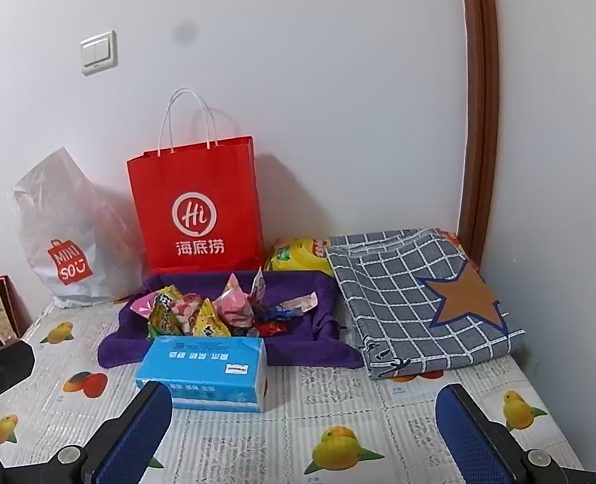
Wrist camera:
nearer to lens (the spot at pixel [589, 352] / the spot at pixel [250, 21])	The spot at pixel [589, 352].
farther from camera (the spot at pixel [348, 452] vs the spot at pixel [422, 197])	The spot at pixel [422, 197].
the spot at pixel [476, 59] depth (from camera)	56.5 centimetres.
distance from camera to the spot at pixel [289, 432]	33.8 centimetres.
